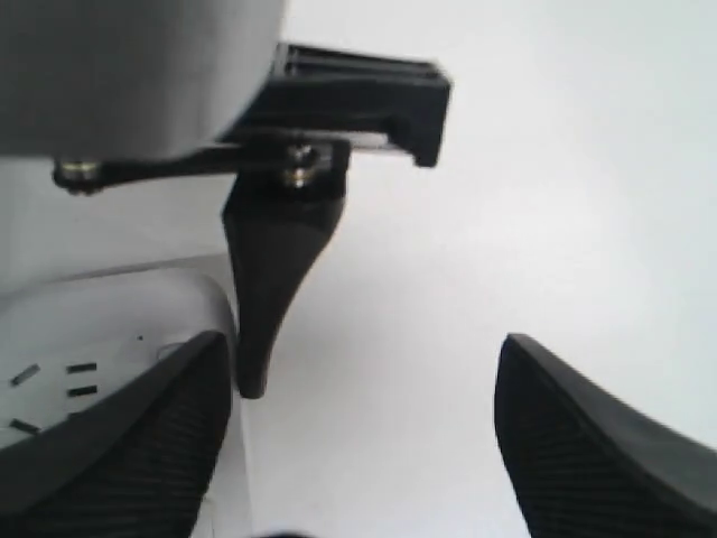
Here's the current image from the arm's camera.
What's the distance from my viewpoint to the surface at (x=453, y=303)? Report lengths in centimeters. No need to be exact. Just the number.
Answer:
20
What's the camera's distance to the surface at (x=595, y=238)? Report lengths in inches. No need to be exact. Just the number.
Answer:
9
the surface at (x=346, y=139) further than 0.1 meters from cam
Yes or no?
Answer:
yes
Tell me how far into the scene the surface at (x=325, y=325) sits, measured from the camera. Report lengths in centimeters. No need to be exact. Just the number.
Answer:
19
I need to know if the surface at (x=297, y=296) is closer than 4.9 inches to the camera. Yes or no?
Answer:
no
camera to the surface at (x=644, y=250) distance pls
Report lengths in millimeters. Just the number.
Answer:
218
